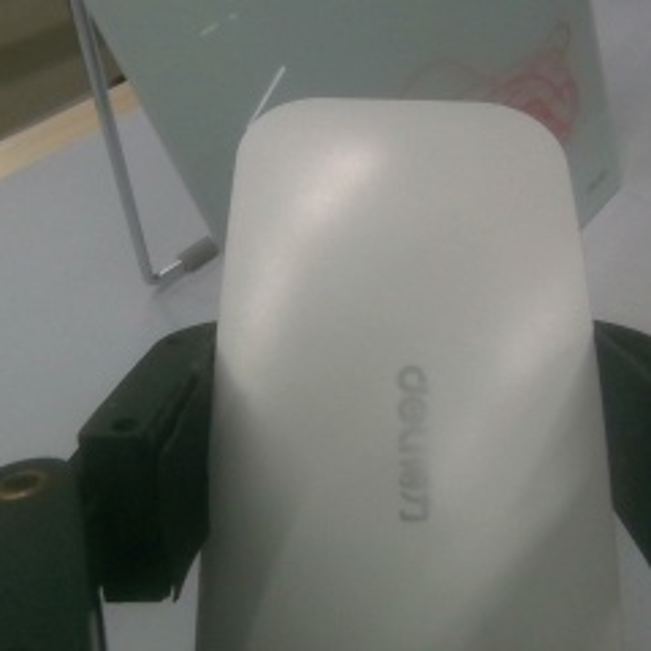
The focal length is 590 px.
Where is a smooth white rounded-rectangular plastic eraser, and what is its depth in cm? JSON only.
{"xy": [410, 508], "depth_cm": 7.7}
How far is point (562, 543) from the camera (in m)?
0.08
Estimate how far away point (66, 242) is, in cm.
32.3
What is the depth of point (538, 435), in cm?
8.1
